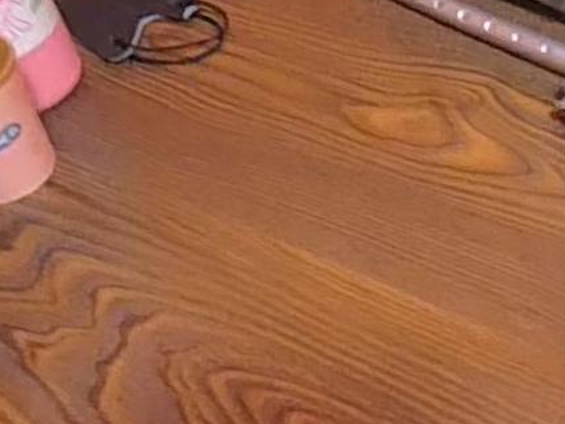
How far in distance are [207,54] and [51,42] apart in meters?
0.089

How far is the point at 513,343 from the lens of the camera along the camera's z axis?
1.133 ft

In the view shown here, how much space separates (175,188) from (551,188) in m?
0.197

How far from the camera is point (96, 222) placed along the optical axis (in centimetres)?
44.9

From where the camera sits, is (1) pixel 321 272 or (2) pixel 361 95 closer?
(1) pixel 321 272

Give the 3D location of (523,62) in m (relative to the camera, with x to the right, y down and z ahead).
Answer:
(0.134, -0.084, 0.446)

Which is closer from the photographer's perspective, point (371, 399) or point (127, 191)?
point (371, 399)

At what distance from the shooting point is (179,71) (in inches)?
20.20

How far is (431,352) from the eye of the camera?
353 mm

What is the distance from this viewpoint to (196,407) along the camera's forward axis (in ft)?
1.179

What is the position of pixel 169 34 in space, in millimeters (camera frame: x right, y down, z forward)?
(-70, -114, 538)

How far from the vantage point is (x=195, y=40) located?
53.0 centimetres

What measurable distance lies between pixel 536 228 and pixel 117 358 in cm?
20.3

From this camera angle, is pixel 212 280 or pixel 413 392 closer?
pixel 413 392

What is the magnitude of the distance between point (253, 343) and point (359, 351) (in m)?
0.048

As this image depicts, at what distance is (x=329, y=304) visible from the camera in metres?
0.380

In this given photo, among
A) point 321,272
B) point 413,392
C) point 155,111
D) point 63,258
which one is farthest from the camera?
point 155,111

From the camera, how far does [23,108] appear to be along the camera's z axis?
0.452 m

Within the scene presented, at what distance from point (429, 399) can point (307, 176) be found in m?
0.143

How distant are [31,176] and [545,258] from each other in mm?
277

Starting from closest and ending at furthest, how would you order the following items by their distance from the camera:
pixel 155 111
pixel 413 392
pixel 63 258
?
pixel 413 392 < pixel 63 258 < pixel 155 111

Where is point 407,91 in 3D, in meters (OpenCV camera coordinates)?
(0.071, -0.069, 0.462)

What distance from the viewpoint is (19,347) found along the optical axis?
0.399 metres
